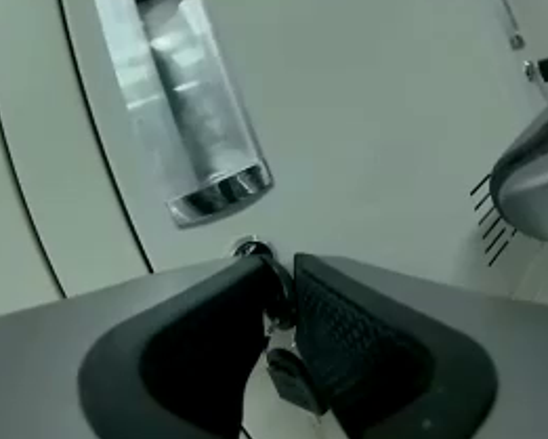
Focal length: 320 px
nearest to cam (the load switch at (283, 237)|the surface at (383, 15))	Not in this picture.
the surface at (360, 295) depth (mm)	85
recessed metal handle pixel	(173, 87)
